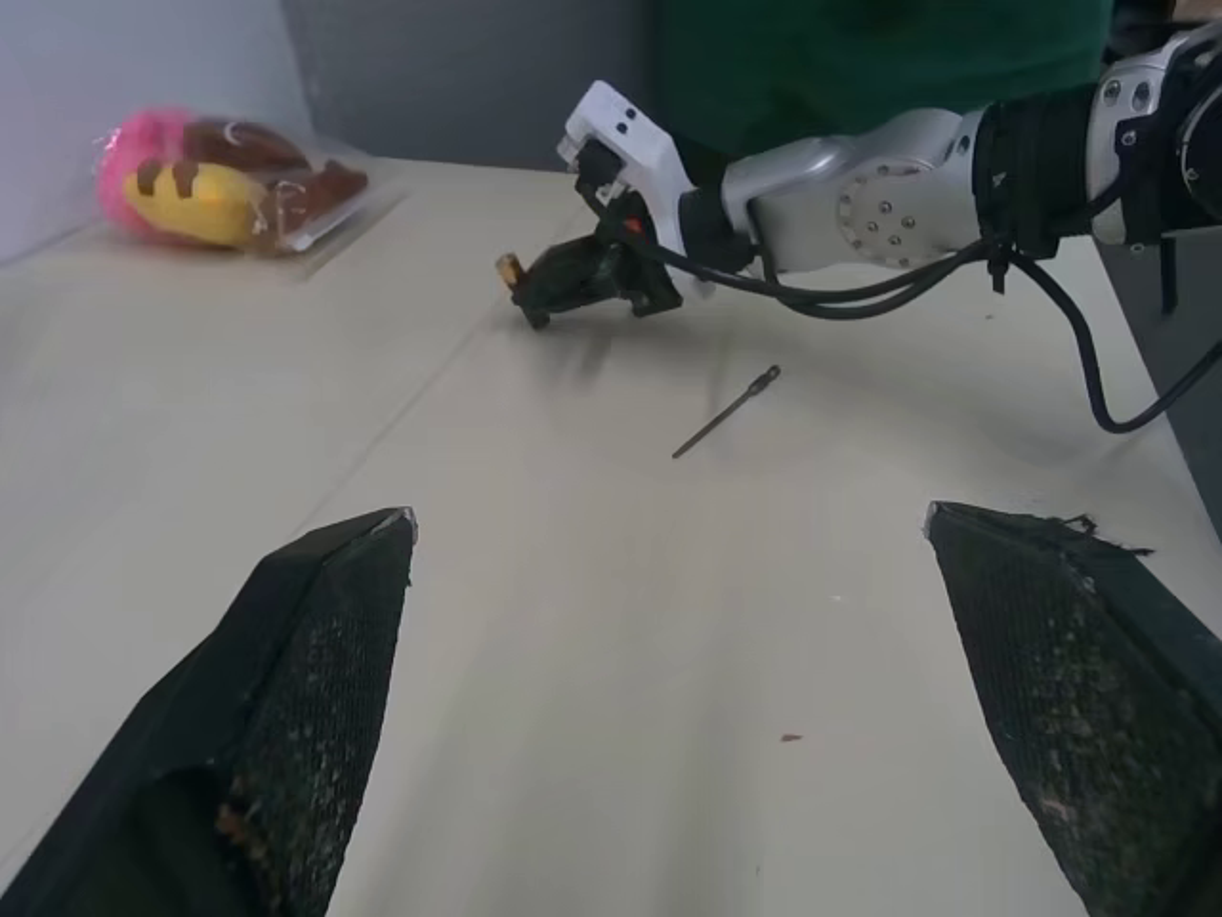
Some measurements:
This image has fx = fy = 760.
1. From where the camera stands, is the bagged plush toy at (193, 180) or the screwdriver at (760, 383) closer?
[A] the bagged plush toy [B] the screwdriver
[B] the screwdriver
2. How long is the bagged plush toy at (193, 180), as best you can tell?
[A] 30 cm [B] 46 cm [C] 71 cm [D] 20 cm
[D] 20 cm
